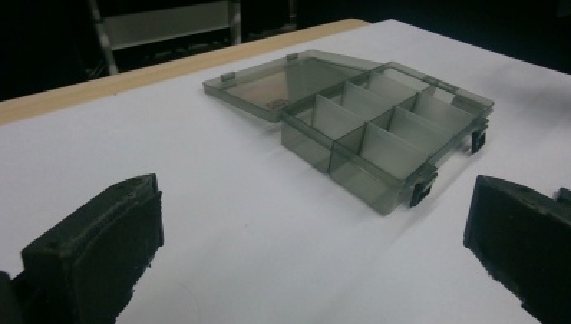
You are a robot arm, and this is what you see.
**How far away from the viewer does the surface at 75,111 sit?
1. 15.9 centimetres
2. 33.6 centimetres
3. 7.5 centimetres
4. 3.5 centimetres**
2. 33.6 centimetres

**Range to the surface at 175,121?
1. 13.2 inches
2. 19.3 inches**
1. 13.2 inches

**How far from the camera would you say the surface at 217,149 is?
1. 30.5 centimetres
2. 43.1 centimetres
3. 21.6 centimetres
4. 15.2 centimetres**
1. 30.5 centimetres

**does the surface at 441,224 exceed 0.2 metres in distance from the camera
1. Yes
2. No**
1. Yes

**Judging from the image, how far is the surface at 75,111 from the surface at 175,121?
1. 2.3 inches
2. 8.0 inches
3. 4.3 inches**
3. 4.3 inches

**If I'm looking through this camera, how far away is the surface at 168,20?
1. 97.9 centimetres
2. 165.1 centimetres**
2. 165.1 centimetres

